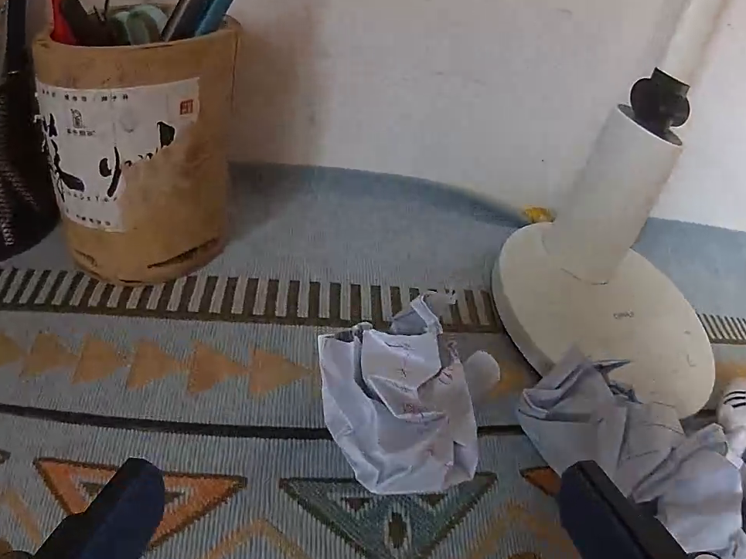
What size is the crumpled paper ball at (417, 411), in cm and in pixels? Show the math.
Real span ≈ 5.9 cm
Edge pixels: (386, 331), (448, 488)
Apparent span = √((448 - 386)² + (488 - 331)²) = 169 px
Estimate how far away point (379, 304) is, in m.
0.243
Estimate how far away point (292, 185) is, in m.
0.290
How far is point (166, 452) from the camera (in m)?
0.169
